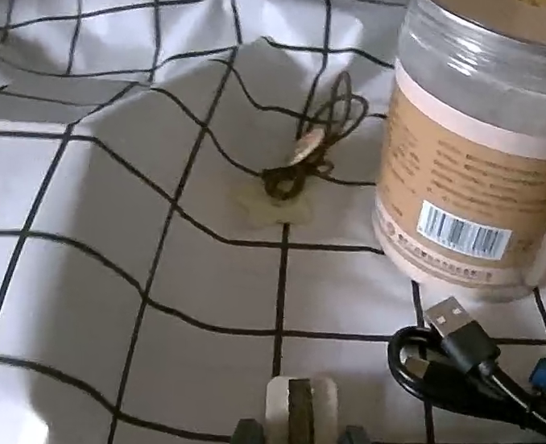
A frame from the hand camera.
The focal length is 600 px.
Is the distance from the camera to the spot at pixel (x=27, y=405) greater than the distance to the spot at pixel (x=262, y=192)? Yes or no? no
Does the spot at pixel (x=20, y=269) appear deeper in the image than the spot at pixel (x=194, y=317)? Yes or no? no
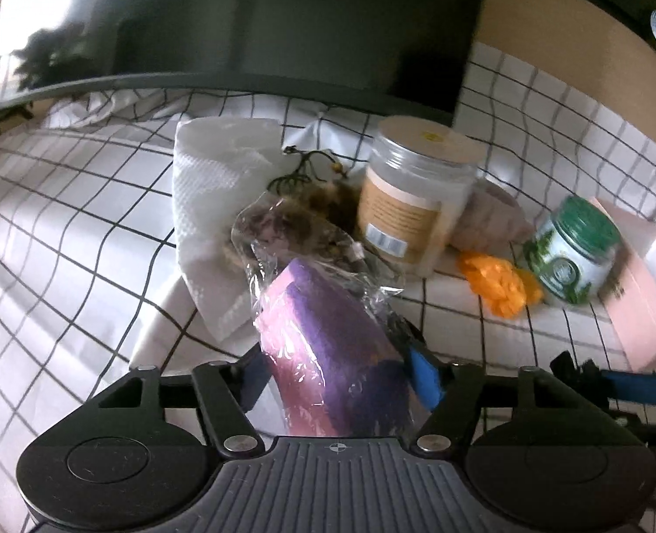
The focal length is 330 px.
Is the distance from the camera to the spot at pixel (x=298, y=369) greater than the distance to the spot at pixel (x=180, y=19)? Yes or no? no
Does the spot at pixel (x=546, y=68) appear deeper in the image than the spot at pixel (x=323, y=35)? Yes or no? yes
